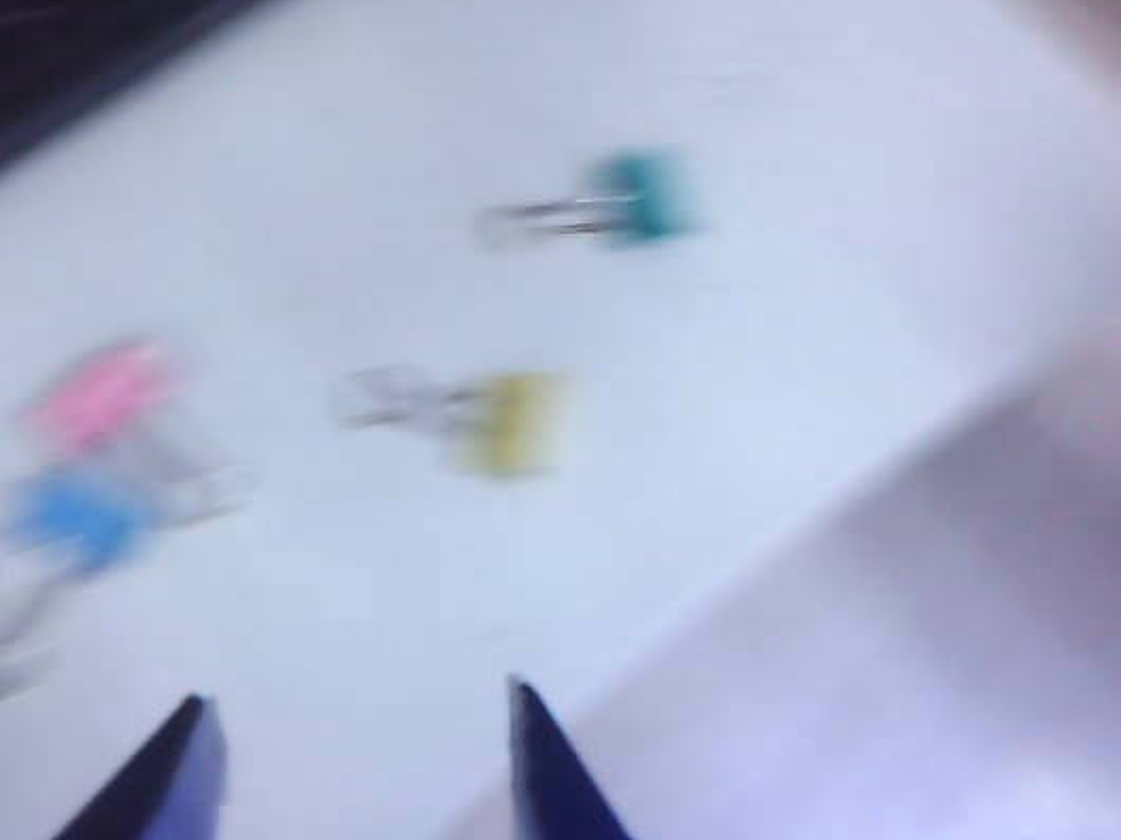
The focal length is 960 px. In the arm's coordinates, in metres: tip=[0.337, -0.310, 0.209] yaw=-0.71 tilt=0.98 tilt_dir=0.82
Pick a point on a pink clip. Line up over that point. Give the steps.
Pink clip: pixel (96, 402)
Going straight down, the gripper lands at: (374, 777)
Offset right in the image: about -0.072 m
Offset up in the image: about 0.079 m
Image right, in the arm's axes = (cos(yaw), sin(yaw)) = (cos(-0.71), sin(-0.71)) = (0.758, -0.652)
Image up, in the arm's axes = (-sin(yaw), cos(yaw)) = (0.652, 0.758)
Move = offset right * image right + offset up * image up = -0.072 * (0.758, -0.652) + 0.079 * (0.652, 0.758) = (-0.003, 0.107) m
New position = tip + move = (0.337, -0.310) + (-0.003, 0.107) = (0.334, -0.203) m
Distance to move = sqrt((-0.003)^2 + 0.107^2) = 0.107 m
Lined up before the move (within 0.02 m)? 0.107 >= 0.02, so no
